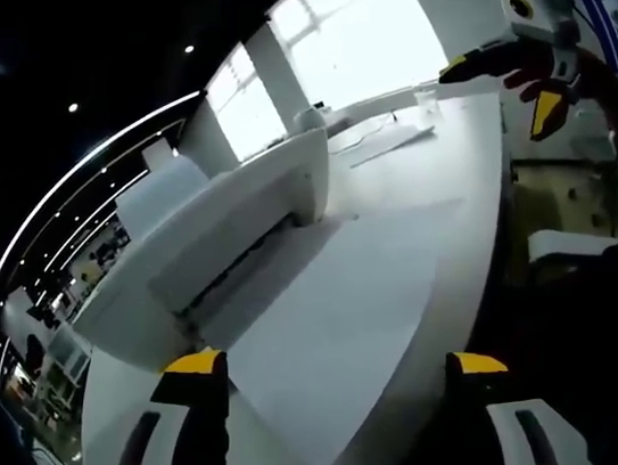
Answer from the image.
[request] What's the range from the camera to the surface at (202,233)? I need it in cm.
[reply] The surface at (202,233) sits about 23.2 cm away.
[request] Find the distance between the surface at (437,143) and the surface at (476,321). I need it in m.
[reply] roughly 0.513 m
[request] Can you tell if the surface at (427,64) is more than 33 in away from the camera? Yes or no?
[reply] Yes
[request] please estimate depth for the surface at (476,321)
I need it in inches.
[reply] 5.3 in or so.
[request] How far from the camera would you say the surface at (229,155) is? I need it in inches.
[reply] Estimated at 184.4 in.
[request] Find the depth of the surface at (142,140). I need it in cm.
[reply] That's 400.3 cm.
